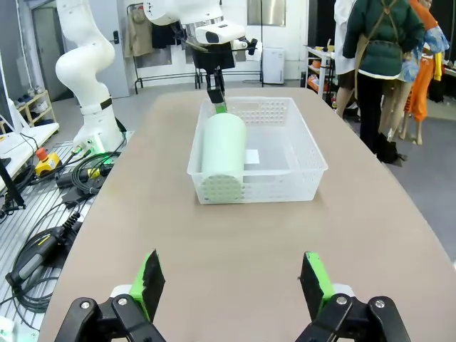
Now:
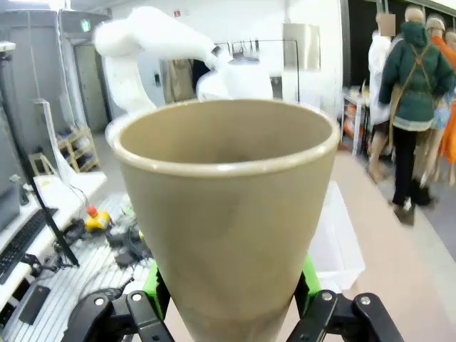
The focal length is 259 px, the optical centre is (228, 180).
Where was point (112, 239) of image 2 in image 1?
[61, 179]
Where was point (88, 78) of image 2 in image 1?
[47, 41]
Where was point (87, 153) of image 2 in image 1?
[44, 116]
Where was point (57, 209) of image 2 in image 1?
[9, 159]
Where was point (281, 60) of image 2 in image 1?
[244, 16]
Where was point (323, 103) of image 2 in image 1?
[287, 58]
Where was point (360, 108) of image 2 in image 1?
[325, 61]
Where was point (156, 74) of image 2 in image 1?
[115, 31]
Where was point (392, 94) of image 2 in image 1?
[358, 43]
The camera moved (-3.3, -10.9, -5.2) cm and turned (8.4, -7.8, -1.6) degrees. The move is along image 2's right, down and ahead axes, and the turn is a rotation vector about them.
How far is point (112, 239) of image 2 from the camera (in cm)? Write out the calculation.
In image 1: (61, 179)
Lens distortion: too large to triangulate
Estimated depth: about 80.1 cm
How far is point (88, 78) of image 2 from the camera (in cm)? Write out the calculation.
In image 1: (47, 41)
Lens distortion: too large to triangulate
Estimated depth: about 421.1 cm
